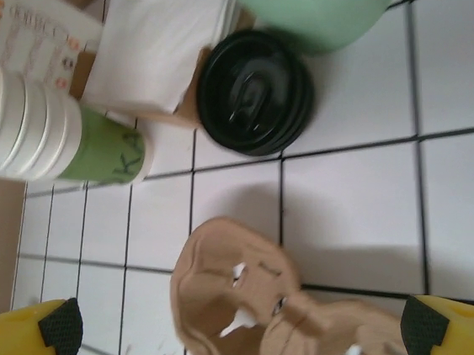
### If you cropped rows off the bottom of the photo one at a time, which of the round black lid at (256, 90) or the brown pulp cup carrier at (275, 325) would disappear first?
the brown pulp cup carrier

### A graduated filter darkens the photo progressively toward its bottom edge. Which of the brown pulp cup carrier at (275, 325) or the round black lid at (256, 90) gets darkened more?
the brown pulp cup carrier

